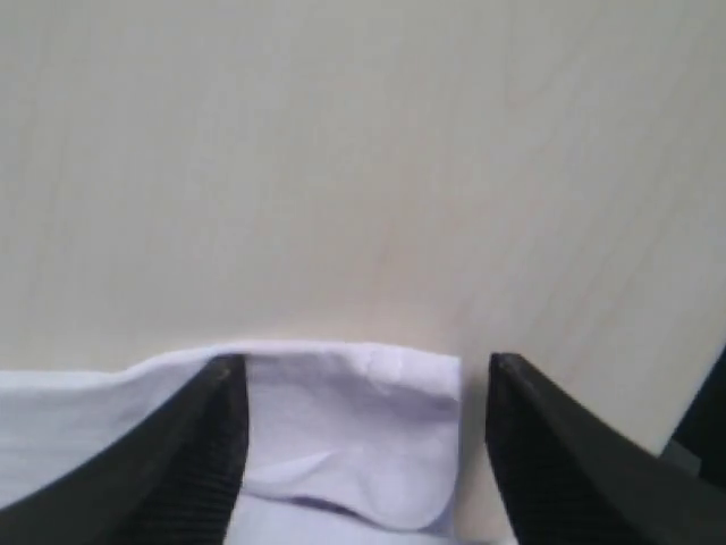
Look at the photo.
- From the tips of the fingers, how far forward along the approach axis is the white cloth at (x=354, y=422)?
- Estimated 6 mm.
